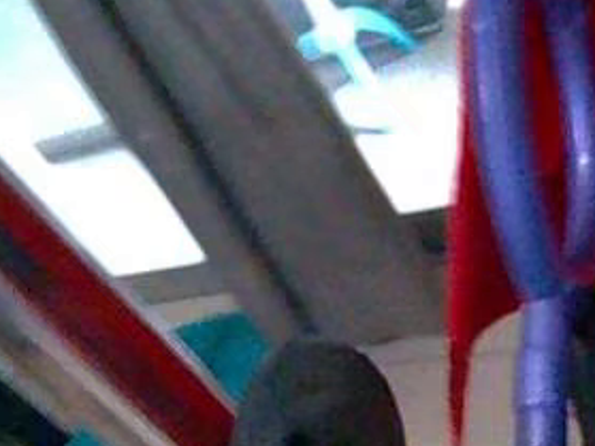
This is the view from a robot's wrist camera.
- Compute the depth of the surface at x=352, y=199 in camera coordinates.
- 95.6cm.
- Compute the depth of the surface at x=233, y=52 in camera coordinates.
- 86.0cm.
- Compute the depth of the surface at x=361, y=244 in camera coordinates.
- 100.2cm.
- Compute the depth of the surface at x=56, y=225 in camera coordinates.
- 13.0cm.
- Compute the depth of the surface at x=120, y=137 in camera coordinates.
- 97.5cm.
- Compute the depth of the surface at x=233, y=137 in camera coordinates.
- 92.4cm.
